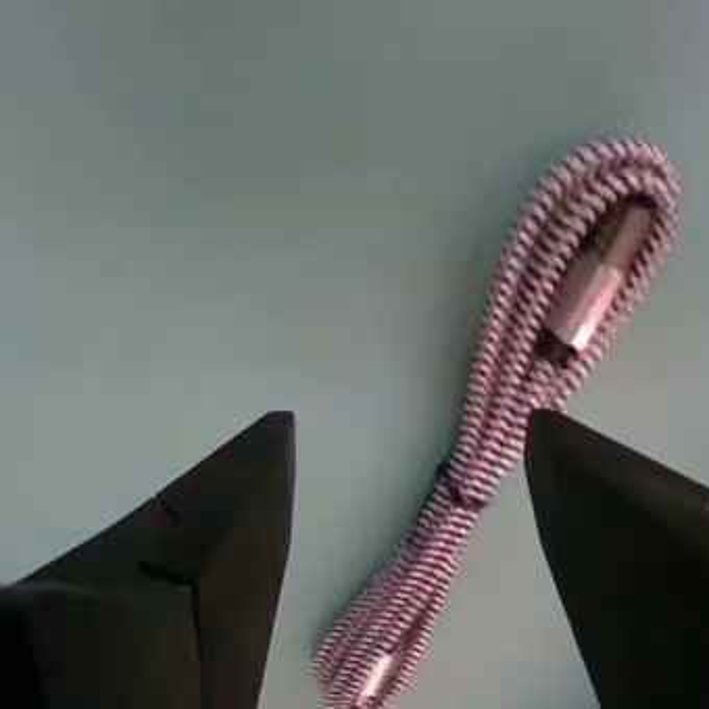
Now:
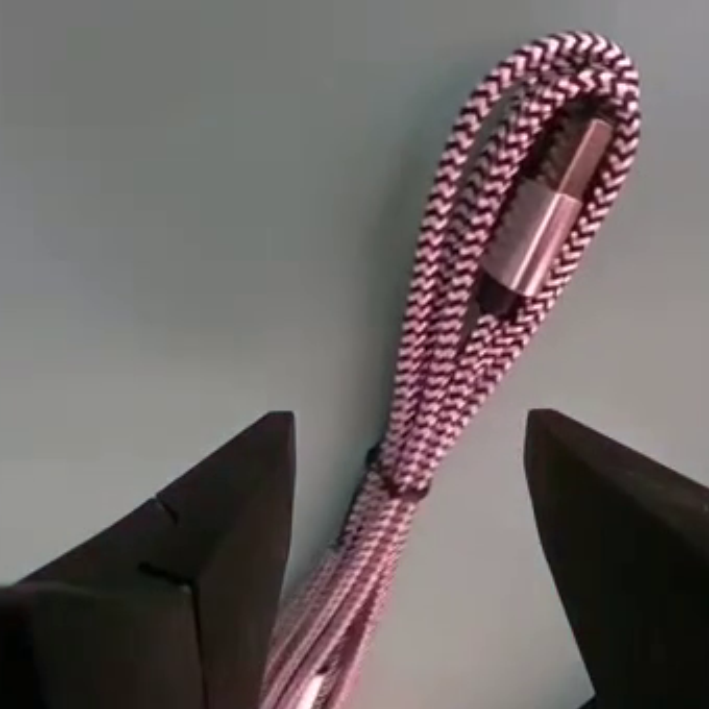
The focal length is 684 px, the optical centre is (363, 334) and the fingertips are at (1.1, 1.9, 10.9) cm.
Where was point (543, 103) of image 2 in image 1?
[597, 196]
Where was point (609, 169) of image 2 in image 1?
[649, 248]
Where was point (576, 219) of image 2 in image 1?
[620, 287]
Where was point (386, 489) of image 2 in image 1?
[452, 499]
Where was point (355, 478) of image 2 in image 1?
[425, 489]
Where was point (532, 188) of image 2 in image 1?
[585, 260]
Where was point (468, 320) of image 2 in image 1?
[528, 365]
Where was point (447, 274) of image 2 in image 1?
[513, 327]
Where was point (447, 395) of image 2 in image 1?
[508, 424]
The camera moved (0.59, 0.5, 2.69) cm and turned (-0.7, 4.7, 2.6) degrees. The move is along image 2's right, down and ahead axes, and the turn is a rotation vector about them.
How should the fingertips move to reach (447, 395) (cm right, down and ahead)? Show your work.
In image 1: (508, 424)
Lens distortion: small, but the point shifts too little to triangulate reliably
Depth by eye ≈ 14.0 cm
Right of the camera = (x - centre x) * depth / focal length = (447 - 363) * 14.0 / 684 = 1.7 cm
Down from the camera = (y - centre y) * depth / focal length = (395 - 334) * 14.0 / 684 = 1.2 cm
Offset = (right, down, depth) - fingertips = (1.7, 1.2, 14.0) - (1.1, 1.9, 10.9) = (0.6, -0.7, 3.1) cm
Between the fingers? no
